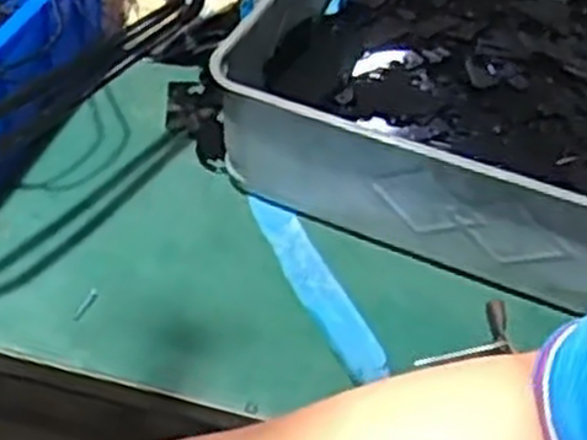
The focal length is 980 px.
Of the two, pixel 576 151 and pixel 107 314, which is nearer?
pixel 107 314

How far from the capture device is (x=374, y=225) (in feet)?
2.76

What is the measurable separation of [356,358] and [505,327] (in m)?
0.12

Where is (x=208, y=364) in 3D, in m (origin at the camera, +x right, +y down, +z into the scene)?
(-0.065, 0.110, 0.761)

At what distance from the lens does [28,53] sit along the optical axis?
0.82 metres

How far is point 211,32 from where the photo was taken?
1.00 meters

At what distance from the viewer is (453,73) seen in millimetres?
934

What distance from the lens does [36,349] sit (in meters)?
0.75

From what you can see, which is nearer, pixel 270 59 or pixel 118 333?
pixel 118 333

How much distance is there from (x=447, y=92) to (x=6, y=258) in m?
0.43

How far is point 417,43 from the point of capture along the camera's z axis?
3.172ft

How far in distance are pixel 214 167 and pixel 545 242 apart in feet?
1.01

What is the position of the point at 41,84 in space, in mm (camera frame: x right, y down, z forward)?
(-201, -108, 767)

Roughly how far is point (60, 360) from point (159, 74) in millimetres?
347

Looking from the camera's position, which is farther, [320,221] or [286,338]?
[320,221]

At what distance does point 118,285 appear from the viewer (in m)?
0.81

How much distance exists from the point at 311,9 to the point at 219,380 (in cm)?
39.3

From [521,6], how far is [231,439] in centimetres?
71.6

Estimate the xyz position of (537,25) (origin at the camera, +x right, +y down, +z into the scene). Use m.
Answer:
(0.238, -0.191, 0.967)

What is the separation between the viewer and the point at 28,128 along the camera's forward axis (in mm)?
751

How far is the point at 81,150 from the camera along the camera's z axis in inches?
35.76
